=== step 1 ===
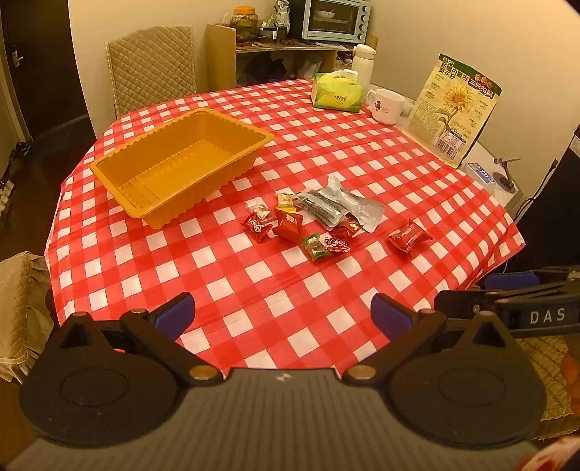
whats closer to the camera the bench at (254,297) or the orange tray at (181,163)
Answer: the bench
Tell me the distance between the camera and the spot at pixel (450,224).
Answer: around 18 in
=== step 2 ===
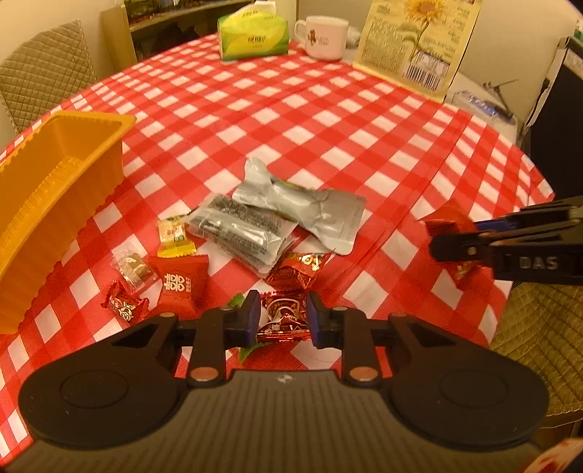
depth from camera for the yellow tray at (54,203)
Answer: around 6 in
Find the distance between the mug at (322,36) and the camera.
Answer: around 16 in
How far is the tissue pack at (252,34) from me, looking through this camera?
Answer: around 16 in
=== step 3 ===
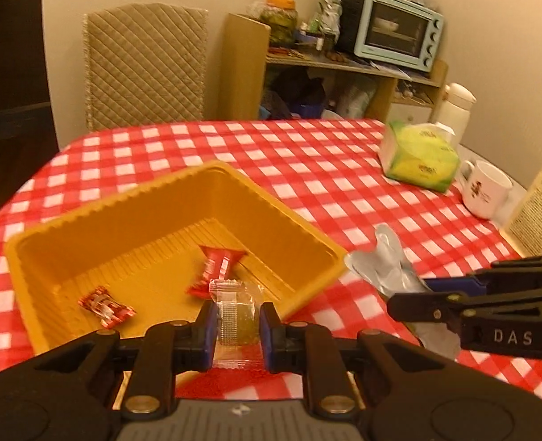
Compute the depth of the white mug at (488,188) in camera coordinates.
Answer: around 20 in
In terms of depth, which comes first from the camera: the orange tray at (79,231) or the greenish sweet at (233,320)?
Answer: the greenish sweet
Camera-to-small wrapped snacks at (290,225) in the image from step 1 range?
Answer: around 15 in
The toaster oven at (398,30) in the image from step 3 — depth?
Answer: around 47 in
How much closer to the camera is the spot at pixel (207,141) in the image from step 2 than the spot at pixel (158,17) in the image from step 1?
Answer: 26 in
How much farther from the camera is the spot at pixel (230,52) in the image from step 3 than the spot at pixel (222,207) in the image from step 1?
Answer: 30 in
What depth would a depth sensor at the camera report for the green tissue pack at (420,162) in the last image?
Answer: around 22 in
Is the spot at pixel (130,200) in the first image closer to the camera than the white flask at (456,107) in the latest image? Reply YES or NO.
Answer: YES
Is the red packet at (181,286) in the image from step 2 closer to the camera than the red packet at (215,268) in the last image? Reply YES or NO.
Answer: YES
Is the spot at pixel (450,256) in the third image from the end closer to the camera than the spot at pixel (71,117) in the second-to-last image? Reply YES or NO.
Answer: NO
